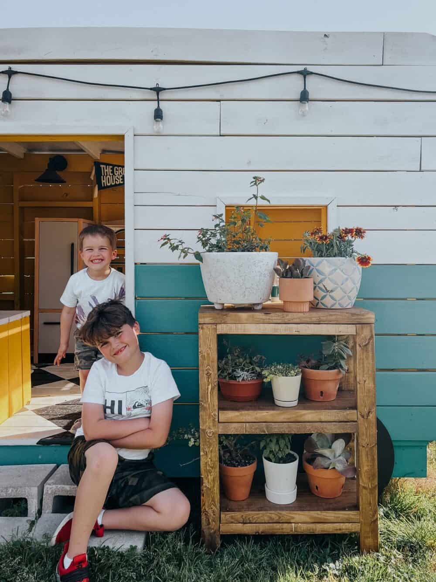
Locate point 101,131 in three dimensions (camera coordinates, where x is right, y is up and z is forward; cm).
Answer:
(-62, 85, 252)

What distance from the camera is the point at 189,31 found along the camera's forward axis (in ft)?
8.26

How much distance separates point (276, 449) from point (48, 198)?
5.06 metres

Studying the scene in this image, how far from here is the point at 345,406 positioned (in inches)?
83.6

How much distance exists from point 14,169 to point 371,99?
197 inches

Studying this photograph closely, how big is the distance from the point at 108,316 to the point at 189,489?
1188 millimetres

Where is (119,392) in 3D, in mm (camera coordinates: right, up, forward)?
(-441, -454, 2102)

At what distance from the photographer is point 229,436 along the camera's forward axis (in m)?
2.36

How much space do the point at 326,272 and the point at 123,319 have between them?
36.6 inches

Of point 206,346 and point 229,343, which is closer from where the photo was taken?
point 206,346

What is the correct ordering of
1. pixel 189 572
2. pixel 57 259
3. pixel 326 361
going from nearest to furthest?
pixel 189 572 → pixel 326 361 → pixel 57 259

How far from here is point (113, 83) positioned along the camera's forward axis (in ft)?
8.25

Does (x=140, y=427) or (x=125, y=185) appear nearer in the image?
(x=140, y=427)

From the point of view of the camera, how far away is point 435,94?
8.33ft

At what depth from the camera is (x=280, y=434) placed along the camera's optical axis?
2201 mm

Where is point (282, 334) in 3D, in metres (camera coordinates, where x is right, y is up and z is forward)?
(0.30, -0.20, 2.16)

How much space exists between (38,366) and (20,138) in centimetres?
315

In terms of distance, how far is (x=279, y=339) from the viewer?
2.58 metres

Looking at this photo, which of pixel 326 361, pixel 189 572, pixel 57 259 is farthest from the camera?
pixel 57 259

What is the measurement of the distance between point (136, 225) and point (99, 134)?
1.76 feet

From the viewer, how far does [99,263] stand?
2.53 m

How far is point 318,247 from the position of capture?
88.0 inches

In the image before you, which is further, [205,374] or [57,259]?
[57,259]
